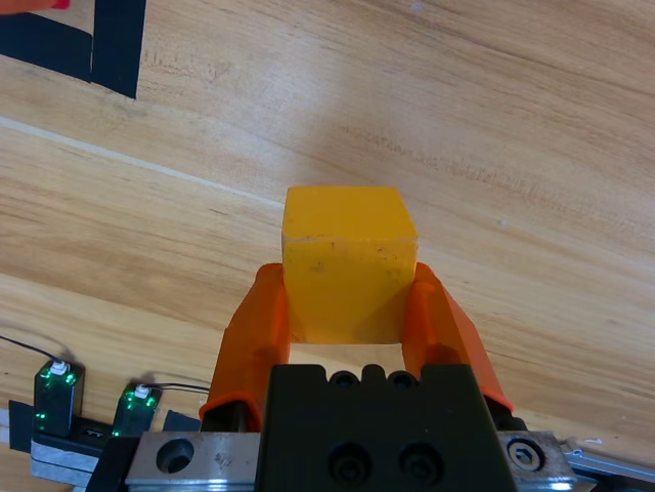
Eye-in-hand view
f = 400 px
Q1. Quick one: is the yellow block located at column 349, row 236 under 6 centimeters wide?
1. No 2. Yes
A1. 2. Yes

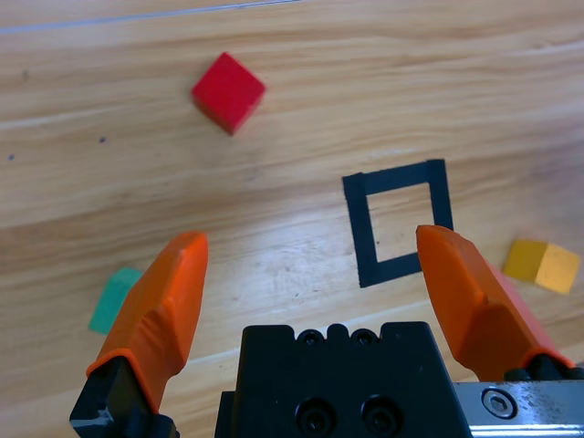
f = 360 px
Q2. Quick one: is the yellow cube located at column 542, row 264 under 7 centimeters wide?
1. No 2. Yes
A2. 2. Yes

